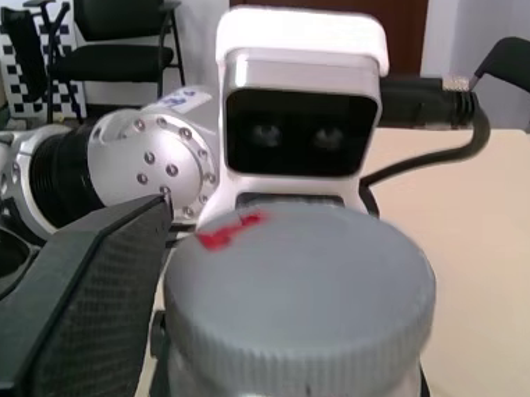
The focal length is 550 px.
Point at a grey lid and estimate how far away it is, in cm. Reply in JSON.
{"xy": [294, 298], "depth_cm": 8.4}
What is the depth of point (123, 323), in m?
0.08
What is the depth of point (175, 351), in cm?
8.7
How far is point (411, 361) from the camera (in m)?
0.09
